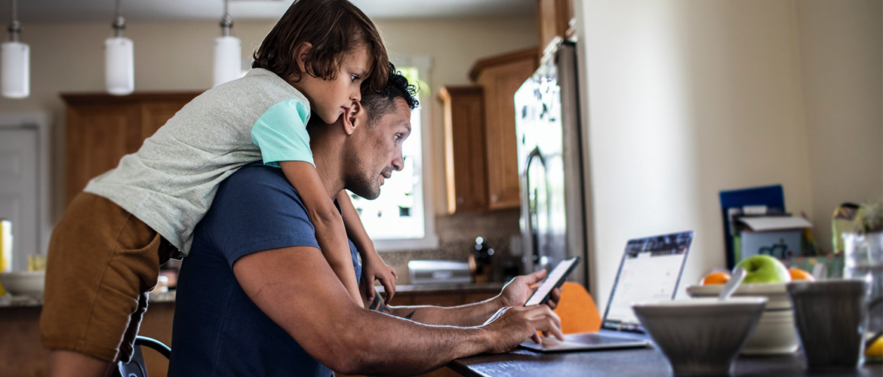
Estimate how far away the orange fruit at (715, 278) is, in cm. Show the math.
Edges: (701, 278), (730, 277)
Physical size: about 4.6 cm
Size in the image = sqrt((730 - 701)^2 + (278 - 277)^2) = 29 px
Focal length: about 680 px
Distance from the camera = focal length * physical size / size in the image = 680 * 4.6 / 29 = 107.9 cm
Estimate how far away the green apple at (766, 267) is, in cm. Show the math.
Edges: (736, 267), (786, 266)
Physical size: about 7.0 cm
Size in the image = sqrt((786 - 736)^2 + (267 - 266)^2) = 50 px
Distance from the camera = focal length * physical size / size in the image = 680 * 7.0 / 50 = 95.2 cm
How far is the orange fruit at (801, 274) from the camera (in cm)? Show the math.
Edges: (790, 275), (814, 276)
Physical size: about 3.4 cm
Size in the image = sqrt((814 - 790)^2 + (276 - 275)^2) = 24 px
Distance from the camera = focal length * physical size / size in the image = 680 * 3.4 / 24 = 96.3 cm
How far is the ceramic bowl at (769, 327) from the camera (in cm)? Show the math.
Edges: (687, 294), (786, 289)
Physical size: about 12.4 cm
Size in the image = sqrt((786 - 687)^2 + (294 - 289)^2) = 99 px
Distance from the camera = focal length * physical size / size in the image = 680 * 12.4 / 99 = 85.2 cm
